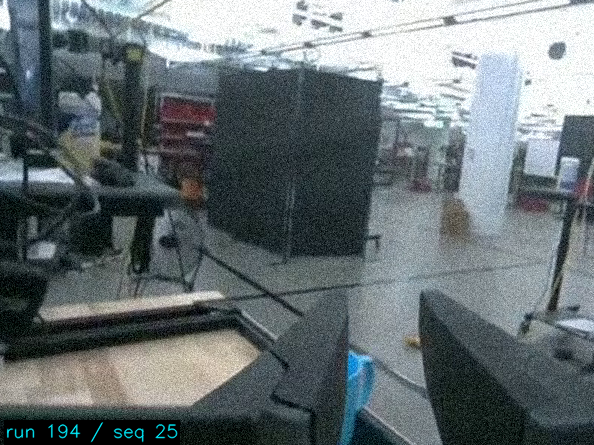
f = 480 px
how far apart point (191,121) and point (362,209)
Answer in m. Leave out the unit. 2.25
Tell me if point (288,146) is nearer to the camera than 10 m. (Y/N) Y.
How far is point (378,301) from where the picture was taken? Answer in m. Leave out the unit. 3.69
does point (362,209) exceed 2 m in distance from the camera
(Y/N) Y.
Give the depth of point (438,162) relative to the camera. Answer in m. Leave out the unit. 6.09
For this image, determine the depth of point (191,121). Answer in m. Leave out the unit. 5.55
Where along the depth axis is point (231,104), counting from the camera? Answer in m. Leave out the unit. 5.04
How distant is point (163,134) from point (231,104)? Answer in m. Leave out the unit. 1.00
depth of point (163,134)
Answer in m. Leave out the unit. 5.56
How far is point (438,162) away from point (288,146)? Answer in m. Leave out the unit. 2.58
